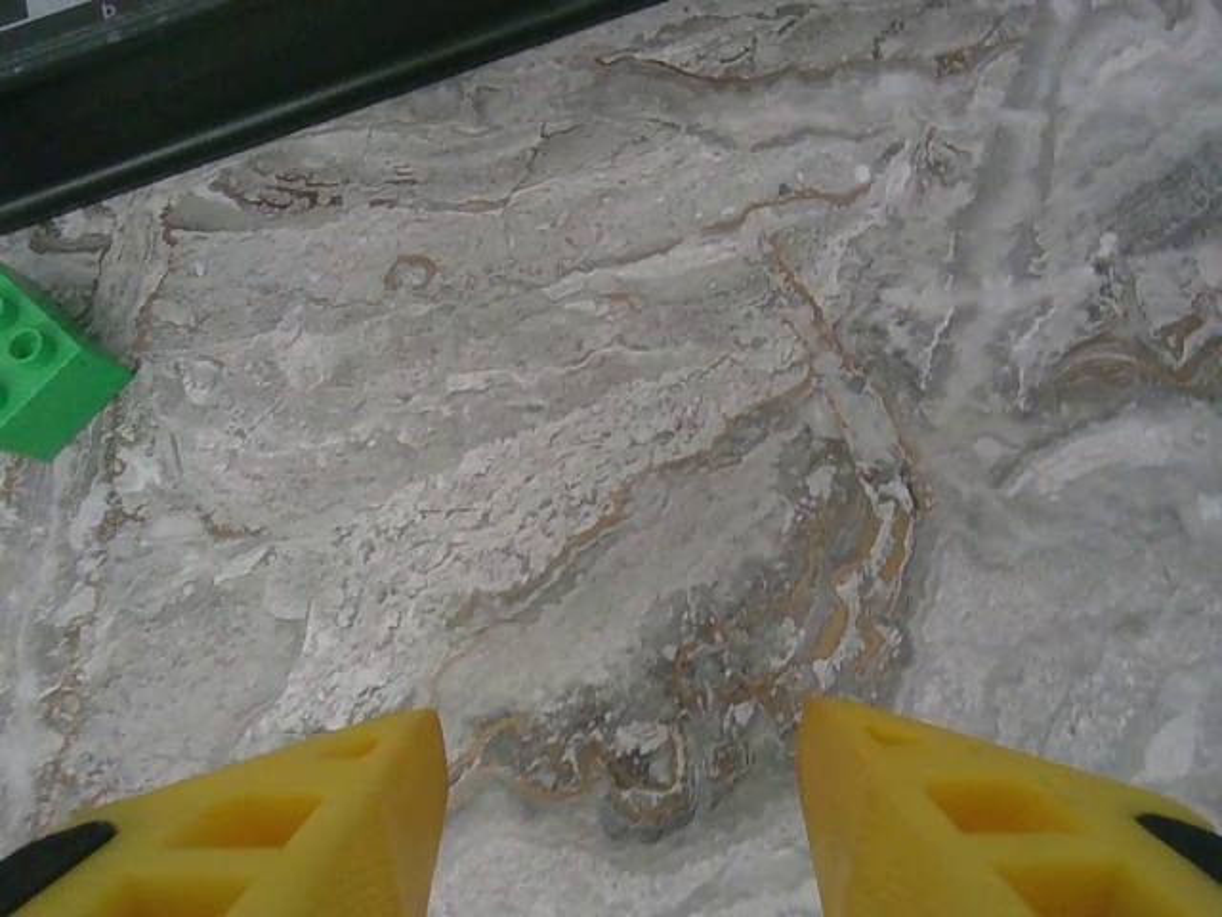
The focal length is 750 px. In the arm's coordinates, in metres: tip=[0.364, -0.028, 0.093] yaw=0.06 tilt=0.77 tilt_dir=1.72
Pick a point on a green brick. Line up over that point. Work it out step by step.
Green brick: at (58, 381)
Where the gripper would land: (651, 726)
Error right in the image: about -0.142 m
Error up in the image: about 0.082 m
Image right, in the arm's axes = (cos(yaw), sin(yaw)) = (cos(0.06), sin(0.06)) = (0.998, 0.060)
Image up, in the arm's axes = (-sin(yaw), cos(yaw)) = (-0.060, 0.998)
Move = error right * image right + error up * image up = -0.142 * (0.998, 0.060) + 0.082 * (-0.060, 0.998) = (-0.147, 0.073) m
New position = tip + move = (0.364, -0.028) + (-0.147, 0.073) = (0.217, 0.045) m
Distance to move = sqrt((-0.147)^2 + 0.073^2) = 0.164 m
Lined up before moving (within 0.02 m)? 0.164 >= 0.02, so no
